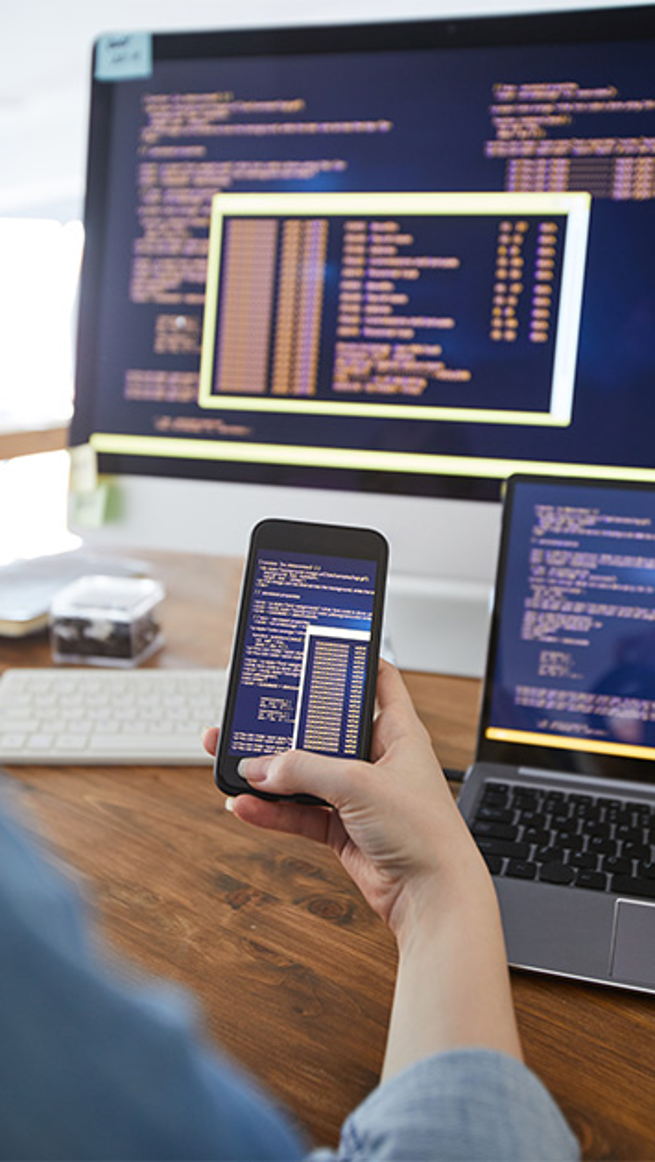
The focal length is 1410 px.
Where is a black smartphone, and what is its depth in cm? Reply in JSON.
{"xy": [305, 646], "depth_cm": 67.2}
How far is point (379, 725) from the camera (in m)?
0.653
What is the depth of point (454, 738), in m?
0.853
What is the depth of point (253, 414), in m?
0.933
